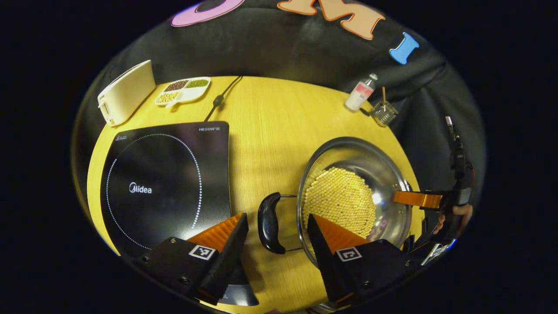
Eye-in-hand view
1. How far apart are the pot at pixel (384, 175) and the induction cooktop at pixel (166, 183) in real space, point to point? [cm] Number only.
37.5
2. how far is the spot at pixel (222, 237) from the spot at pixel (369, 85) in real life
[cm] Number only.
51.2
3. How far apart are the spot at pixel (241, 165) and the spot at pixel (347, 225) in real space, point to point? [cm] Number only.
21.6
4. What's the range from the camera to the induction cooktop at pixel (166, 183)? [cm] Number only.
14.3
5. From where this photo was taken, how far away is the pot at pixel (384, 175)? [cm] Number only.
22.1
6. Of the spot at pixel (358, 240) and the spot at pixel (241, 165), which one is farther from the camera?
spot at pixel (241, 165)
